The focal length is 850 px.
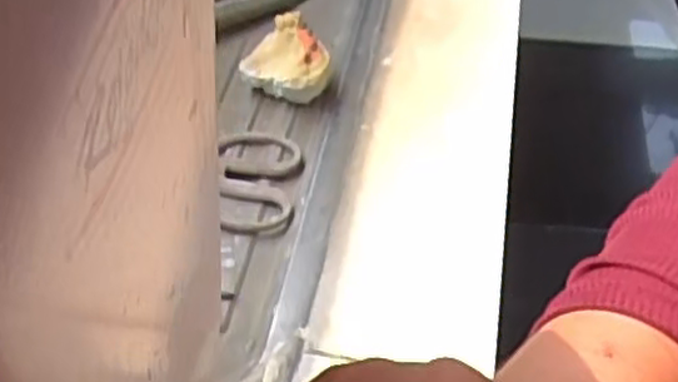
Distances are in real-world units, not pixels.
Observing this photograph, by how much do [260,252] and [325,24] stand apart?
0.718ft

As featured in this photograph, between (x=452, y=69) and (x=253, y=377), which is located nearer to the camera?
(x=253, y=377)

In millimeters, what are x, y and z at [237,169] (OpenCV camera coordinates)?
(-67, -14, 552)

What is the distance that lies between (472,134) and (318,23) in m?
0.151

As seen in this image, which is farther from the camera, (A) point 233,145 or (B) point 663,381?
(A) point 233,145

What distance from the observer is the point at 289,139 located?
0.566 m

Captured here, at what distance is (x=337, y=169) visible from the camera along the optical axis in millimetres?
556

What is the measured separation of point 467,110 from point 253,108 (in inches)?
6.01

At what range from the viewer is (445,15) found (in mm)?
664

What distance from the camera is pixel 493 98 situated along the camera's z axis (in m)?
0.616

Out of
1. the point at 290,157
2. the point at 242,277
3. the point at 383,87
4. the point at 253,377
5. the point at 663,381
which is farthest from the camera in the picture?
the point at 383,87

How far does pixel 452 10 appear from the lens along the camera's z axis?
669 mm

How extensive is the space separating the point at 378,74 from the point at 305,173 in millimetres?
112

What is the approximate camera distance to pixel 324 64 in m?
0.575

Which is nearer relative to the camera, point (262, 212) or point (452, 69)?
point (262, 212)

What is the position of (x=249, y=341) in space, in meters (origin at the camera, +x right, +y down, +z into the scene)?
(-0.049, 0.083, 0.467)

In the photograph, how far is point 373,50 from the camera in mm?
628

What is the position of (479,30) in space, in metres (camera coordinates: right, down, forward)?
(0.109, -0.125, 0.658)

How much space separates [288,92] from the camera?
0.585m

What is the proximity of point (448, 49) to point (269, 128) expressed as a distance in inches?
6.25

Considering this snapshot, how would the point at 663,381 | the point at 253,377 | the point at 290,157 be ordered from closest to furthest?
the point at 663,381
the point at 253,377
the point at 290,157

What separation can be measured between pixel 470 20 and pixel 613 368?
0.454m

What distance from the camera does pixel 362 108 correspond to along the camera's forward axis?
23.78 inches
